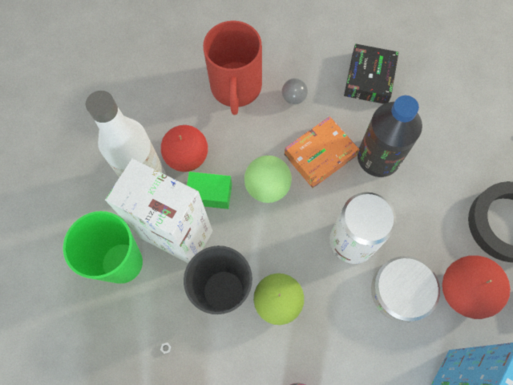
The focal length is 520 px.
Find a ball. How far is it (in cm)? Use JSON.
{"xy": [294, 91], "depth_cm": 77.0}
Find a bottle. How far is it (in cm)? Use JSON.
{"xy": [389, 136], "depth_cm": 65.5}
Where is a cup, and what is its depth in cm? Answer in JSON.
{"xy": [217, 280], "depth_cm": 71.3}
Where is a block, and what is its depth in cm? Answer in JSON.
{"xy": [212, 188], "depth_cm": 72.5}
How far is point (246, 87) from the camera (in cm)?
75.8
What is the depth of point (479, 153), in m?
0.774
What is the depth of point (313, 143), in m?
0.753
